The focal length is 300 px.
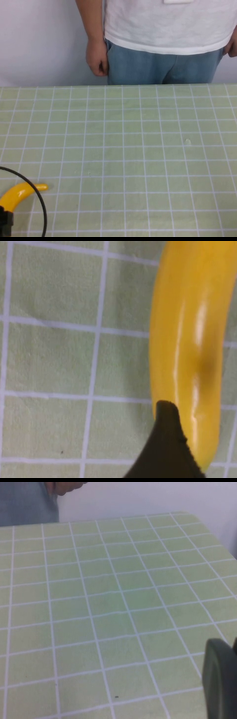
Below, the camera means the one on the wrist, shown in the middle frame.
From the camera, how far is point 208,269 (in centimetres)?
13.8

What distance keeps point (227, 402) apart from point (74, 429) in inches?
4.00

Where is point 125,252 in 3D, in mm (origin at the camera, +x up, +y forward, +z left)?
(61, 173, -4)

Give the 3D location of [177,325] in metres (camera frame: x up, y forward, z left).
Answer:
(0.017, 0.143, -0.028)

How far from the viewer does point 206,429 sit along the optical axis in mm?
153

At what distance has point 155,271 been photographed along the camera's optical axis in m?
0.177

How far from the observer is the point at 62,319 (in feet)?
0.571

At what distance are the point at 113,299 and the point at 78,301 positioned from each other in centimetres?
2.0

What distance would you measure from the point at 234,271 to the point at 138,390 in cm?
8.6

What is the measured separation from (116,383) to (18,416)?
6.1 cm

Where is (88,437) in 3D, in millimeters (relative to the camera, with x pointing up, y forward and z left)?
(-49, 189, 19)

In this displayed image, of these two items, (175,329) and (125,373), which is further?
(125,373)

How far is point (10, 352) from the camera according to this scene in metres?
0.173

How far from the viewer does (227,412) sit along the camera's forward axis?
0.199 m

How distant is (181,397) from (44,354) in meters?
0.082

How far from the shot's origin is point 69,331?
0.576ft

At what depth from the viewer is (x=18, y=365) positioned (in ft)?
0.573

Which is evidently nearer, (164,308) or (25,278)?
(164,308)

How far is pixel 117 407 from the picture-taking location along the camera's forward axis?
18.7cm
